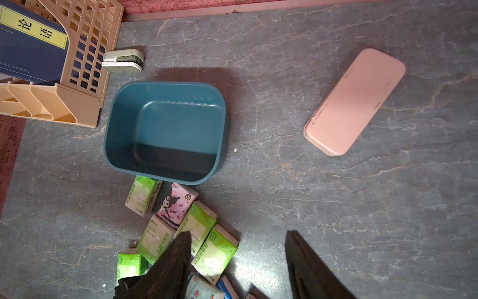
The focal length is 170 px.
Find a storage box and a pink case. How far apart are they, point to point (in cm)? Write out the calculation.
Storage box: at (165, 85), depth ≈ 32.4 cm
Pink case: at (354, 101), depth ≈ 26.0 cm
Offset across the image ≈ 32.2 cm
Depth offset = 32.4 - 26.0 = 6.4 cm
Distance = √(offset across the image² + depth offset²) = √(32.2² + 6.4²) = 32.8 cm
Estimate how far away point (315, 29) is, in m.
0.319
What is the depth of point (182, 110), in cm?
36.6
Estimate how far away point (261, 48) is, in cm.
34.2
